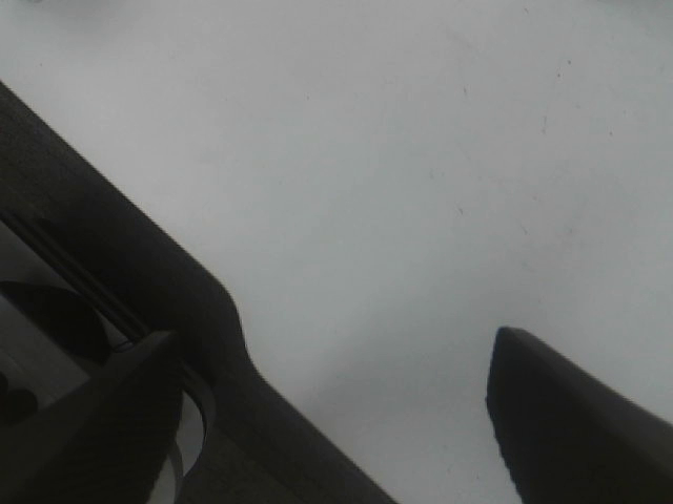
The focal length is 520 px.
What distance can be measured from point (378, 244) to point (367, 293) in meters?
0.032

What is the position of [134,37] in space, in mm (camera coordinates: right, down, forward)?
(-128, -124, 336)

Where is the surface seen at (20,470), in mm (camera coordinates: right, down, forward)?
(-39, 30, 66)

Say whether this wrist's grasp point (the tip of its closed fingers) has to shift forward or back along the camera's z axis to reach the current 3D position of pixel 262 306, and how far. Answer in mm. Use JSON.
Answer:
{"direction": "forward", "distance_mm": 201}

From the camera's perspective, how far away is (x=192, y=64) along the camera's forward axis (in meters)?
0.337

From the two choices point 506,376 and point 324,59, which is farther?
point 324,59

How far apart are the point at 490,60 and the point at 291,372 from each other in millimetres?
243

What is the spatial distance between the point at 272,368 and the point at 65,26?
9.81 inches

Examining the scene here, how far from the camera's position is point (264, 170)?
0.332 m

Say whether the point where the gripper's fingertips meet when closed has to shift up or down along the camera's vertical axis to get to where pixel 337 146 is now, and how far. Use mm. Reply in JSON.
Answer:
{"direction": "up", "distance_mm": 87}

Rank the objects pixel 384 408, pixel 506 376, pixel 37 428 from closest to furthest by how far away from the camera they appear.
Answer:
1. pixel 37 428
2. pixel 506 376
3. pixel 384 408

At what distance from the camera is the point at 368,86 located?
0.346 metres

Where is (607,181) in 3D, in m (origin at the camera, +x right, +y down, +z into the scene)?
(0.182, -0.034, 0.355)

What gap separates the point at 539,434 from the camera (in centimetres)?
9.7

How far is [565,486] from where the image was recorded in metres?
0.089

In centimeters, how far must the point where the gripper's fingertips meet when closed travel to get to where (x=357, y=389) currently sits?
21.0

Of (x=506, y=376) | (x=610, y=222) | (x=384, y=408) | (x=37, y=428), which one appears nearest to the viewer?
(x=37, y=428)

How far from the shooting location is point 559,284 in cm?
34.2

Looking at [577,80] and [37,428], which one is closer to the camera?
[37,428]

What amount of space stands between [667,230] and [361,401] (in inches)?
9.21

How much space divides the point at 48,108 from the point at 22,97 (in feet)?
0.058

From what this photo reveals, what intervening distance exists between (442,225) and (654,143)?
161 mm

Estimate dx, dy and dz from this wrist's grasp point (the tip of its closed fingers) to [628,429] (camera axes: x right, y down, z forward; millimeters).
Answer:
(42, -2, -43)

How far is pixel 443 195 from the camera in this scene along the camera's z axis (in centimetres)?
34.1

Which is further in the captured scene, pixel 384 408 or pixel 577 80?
pixel 577 80

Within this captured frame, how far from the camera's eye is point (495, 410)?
11.9 cm

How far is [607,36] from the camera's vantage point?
0.369m
